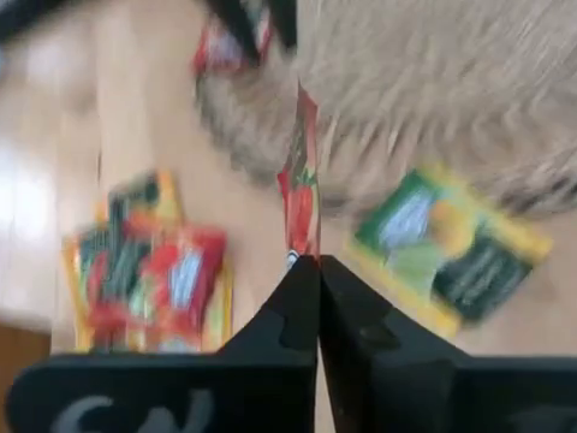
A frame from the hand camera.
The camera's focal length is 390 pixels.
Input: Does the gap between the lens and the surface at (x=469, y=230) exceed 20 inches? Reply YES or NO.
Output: NO
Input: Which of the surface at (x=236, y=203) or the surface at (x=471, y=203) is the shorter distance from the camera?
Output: That would be the surface at (x=471, y=203).
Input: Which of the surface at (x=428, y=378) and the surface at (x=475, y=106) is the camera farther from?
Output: Probably the surface at (x=475, y=106).
